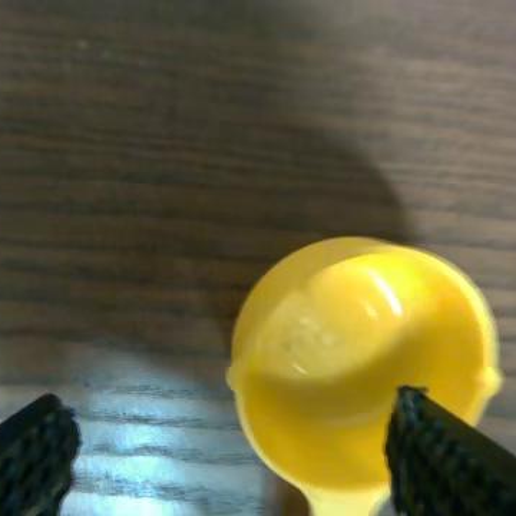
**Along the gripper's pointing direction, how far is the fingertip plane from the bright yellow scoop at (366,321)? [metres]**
Looks like 0.042m.

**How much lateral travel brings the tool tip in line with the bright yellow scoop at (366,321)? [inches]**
I'd say 1.5in to the right.

